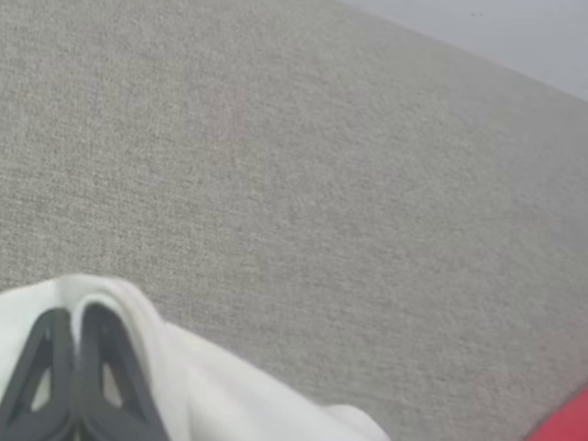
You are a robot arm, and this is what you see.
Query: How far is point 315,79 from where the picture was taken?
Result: ~312 millimetres
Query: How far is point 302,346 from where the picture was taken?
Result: ~191 millimetres
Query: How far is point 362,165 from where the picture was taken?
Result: ~277 millimetres
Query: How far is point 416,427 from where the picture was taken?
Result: ~196 millimetres
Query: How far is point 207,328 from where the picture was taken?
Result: ~176 millimetres
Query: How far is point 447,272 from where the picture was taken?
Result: ~254 millimetres
